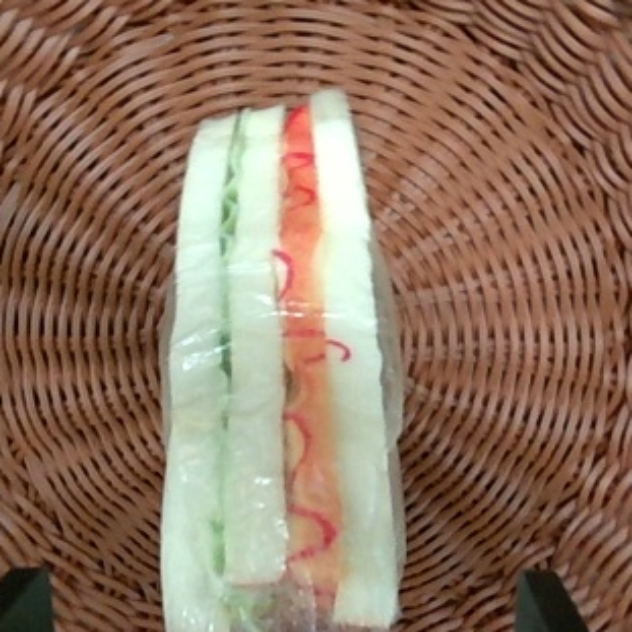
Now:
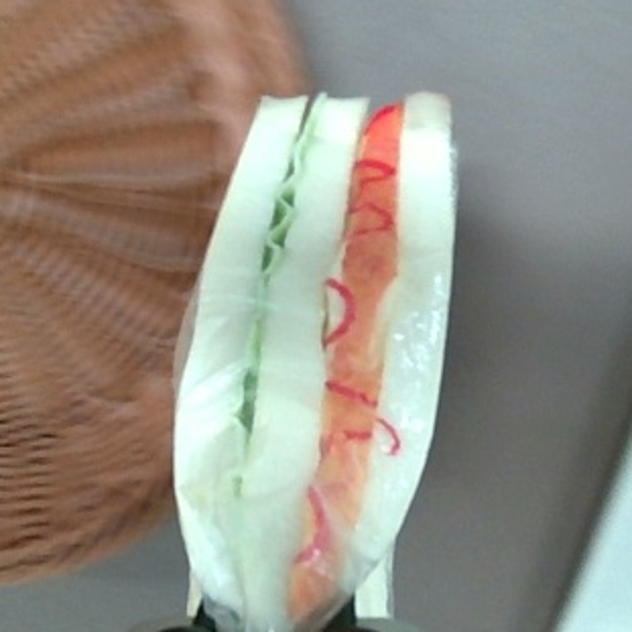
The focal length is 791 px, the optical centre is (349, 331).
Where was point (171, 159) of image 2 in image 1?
[563, 414]
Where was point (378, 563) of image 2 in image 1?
moved
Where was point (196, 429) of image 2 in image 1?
moved
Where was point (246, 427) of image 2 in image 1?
moved
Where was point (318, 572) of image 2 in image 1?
moved
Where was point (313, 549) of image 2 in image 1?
moved
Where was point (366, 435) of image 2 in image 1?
moved
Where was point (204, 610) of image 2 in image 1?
on the gripper
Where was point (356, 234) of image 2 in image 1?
moved
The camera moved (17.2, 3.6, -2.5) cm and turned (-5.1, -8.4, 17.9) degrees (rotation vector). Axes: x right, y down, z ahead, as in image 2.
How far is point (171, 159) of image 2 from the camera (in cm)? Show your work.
Same point in image 1: (563, 414)
Lens distortion: small
Corrected for the turn = (563, 414) rotated by (5.1, 8.4, -17.9) degrees = (696, 255)
Parallax in x = 696 - 171 = 525 px
Pixels from centre = 696 - 349 = 347 px
Depth = (focal length * move right - pixels from centre * move ahead) / parallax = (791 * 17.2 - 347 * (-2.5)) / 525 = (13605.2 - (-867.5)) / 525 = 14472.7 / 525 = 27.6 cm
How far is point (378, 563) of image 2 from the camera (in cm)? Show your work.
Same point in image 1: it moved, so can't triangulate
Estimated depth ≈ 13.3 cm
